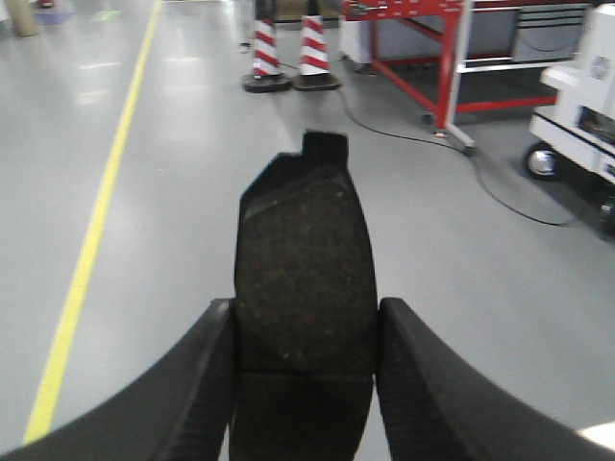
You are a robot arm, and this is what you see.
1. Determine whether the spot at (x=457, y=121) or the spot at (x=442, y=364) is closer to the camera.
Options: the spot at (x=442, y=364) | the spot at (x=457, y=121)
the spot at (x=442, y=364)
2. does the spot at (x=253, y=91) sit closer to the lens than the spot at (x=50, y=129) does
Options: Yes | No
No
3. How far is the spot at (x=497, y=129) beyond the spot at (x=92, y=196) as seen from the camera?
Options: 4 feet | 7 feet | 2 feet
2 feet
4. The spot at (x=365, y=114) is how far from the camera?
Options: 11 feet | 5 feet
11 feet
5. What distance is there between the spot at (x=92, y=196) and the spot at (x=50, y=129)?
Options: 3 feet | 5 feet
3 feet
